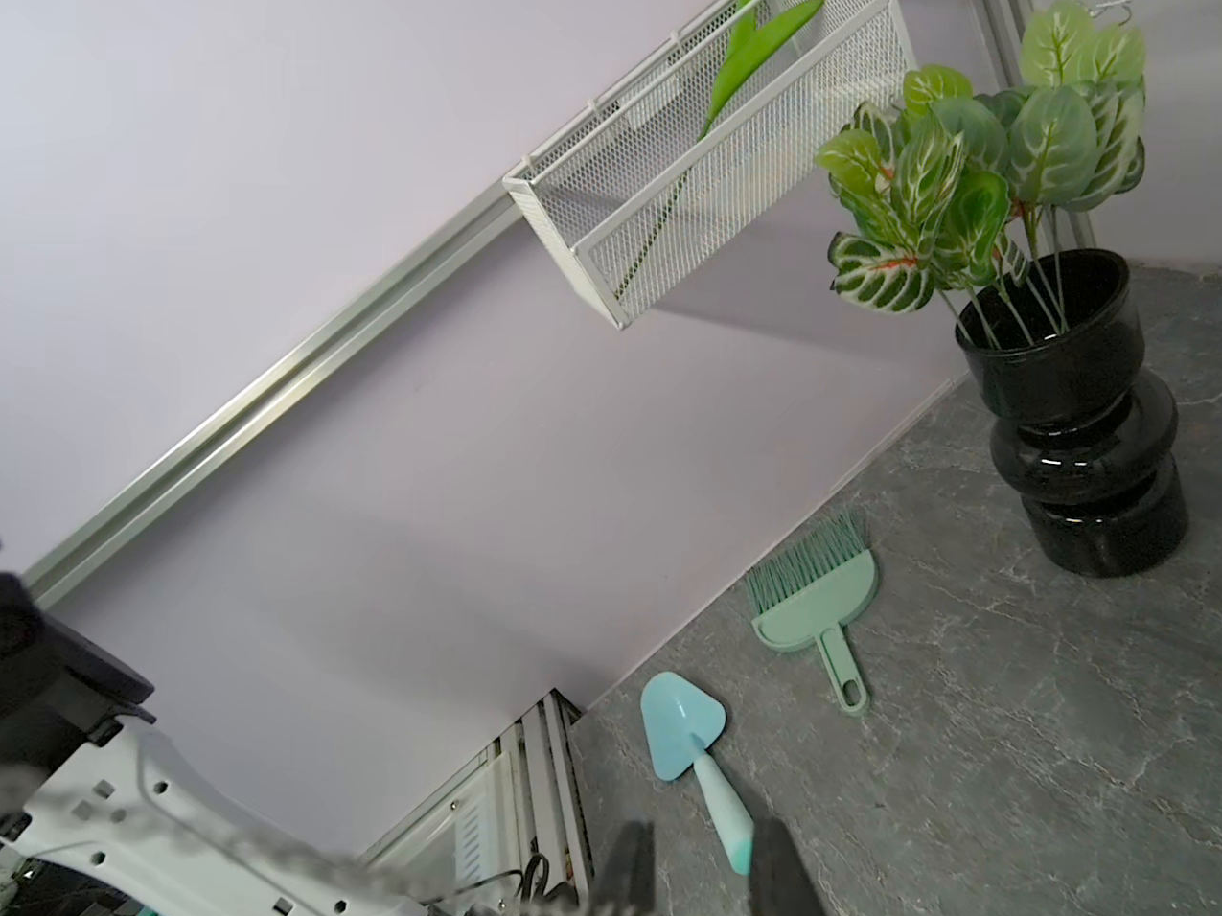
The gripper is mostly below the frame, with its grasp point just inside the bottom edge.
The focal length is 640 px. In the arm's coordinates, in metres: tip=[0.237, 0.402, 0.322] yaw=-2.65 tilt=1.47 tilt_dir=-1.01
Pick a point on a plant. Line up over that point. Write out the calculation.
Plant: at (1073, 437)
Where the gripper would land: below the image
Gap right in the image ≈ 0.134 m
Gap up in the image ≈ 0.281 m
Image right, in the arm's axes = (cos(yaw), sin(yaw)) = (cos(-2.65), sin(-2.65)) = (-0.882, -0.472)
Image up, in the arm's axes = (-sin(yaw), cos(yaw)) = (0.472, -0.882)
Move = gap right · image right + gap up · image up = 0.134 · (-0.882, -0.472) + 0.281 · (0.472, -0.882) = (0.014, -0.311) m
Goal = tip + move = (0.237, 0.402) + (0.014, -0.311) = (0.251, 0.091) m
Distance to move = √(0.014² + (-0.311)²) = 0.311 m
Lined up before moving (within 0.02 m)? 0.311 ≥ 0.02, so no
